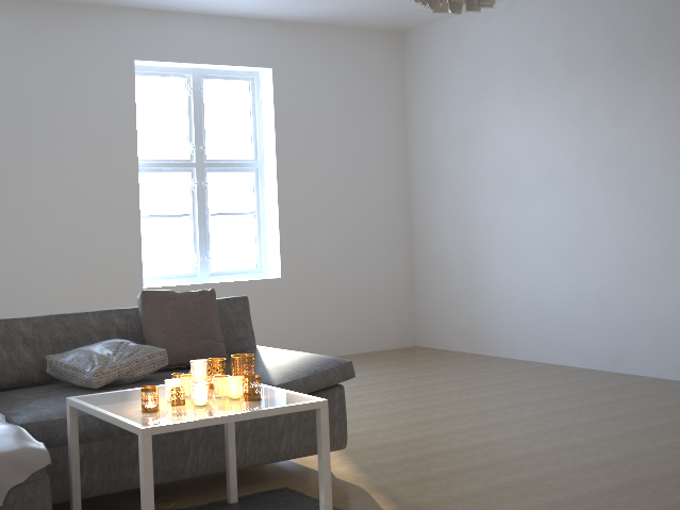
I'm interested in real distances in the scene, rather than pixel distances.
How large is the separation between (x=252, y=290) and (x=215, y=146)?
1209 millimetres

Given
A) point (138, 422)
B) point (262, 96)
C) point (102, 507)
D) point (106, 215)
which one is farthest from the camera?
point (262, 96)

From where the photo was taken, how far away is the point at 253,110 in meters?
7.79

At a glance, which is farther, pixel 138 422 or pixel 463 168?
pixel 463 168

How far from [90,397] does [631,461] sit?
2.39m

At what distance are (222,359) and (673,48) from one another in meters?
4.04

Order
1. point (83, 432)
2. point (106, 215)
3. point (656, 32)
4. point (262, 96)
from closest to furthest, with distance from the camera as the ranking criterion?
point (83, 432) < point (656, 32) < point (106, 215) < point (262, 96)

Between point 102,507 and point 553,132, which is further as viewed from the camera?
point 553,132

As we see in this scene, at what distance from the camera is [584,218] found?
22.4 ft

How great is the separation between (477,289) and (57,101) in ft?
11.9

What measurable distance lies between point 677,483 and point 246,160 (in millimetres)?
4689

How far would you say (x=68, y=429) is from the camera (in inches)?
134

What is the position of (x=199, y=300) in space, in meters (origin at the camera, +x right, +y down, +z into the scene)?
(-0.69, 0.22, 4.62)

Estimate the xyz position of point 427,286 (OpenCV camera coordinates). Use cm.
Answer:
(76, 27, 831)

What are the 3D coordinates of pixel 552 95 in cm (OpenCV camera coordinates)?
(156, -118, 701)

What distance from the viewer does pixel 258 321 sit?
7.56m

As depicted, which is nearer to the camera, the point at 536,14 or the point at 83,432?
the point at 83,432

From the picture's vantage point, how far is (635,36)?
6385mm

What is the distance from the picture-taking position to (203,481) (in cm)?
414

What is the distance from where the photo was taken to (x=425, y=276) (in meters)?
8.32

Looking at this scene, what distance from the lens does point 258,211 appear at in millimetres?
7814

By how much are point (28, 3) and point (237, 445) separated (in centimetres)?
403

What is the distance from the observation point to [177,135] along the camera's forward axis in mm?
7418
